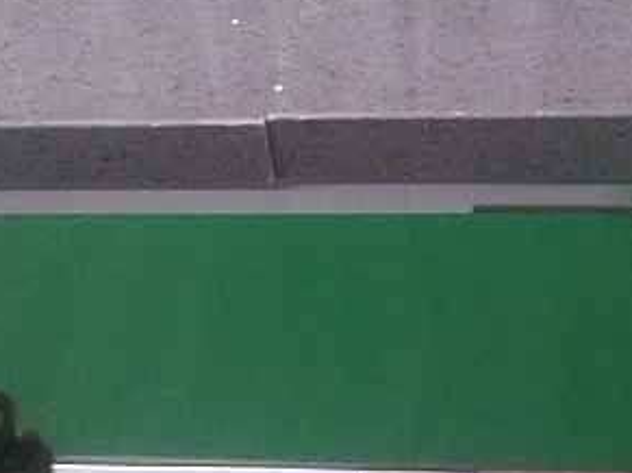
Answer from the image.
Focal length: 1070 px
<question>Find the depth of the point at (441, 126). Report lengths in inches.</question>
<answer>20.5 in.</answer>
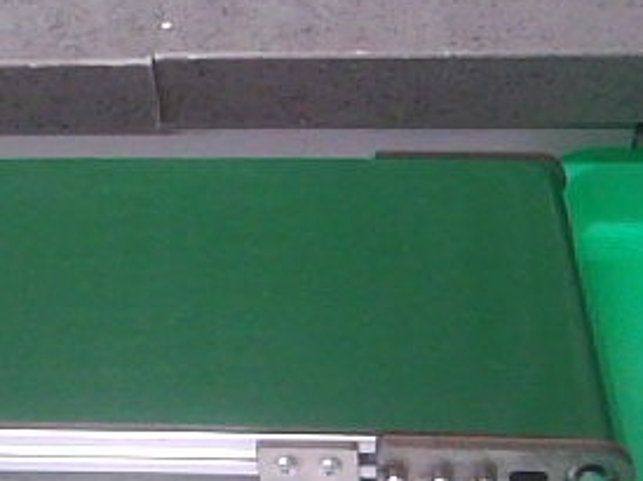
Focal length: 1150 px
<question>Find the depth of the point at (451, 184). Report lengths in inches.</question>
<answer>19.0 in.</answer>
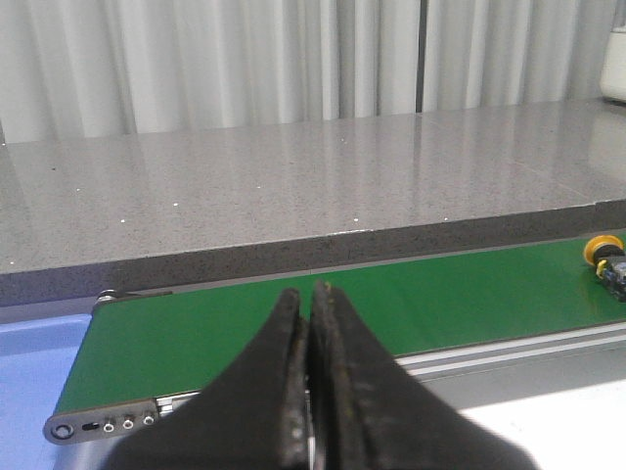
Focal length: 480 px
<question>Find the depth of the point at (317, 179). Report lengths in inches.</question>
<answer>30.0 in.</answer>
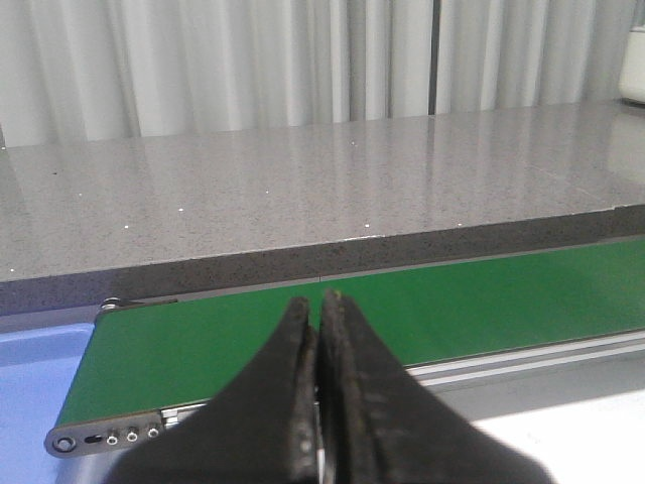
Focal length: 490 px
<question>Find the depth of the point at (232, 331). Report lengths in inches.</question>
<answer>17.9 in.</answer>
